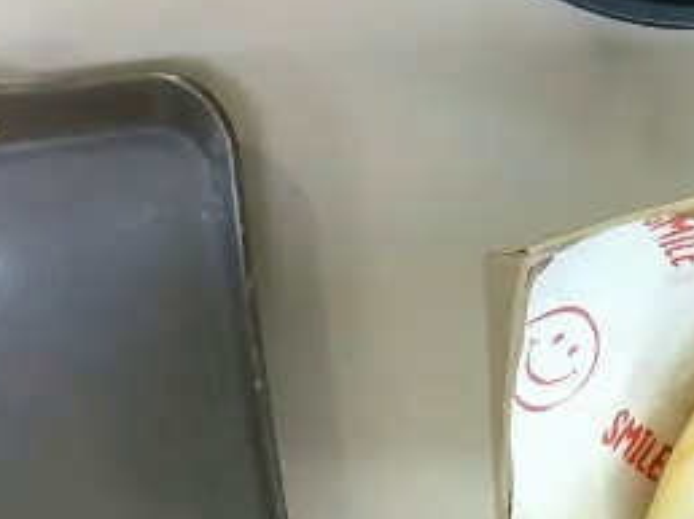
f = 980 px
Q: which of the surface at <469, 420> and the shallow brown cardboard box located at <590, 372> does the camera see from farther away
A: the surface at <469, 420>
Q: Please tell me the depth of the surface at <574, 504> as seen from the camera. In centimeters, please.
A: 14.7 centimeters
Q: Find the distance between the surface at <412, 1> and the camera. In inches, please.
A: 12.8 inches
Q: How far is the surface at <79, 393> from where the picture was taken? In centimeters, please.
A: 37.6 centimeters
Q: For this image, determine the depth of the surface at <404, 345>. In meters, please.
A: 0.350 meters
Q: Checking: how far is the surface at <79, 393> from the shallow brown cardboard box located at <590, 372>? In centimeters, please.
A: 27.6 centimeters
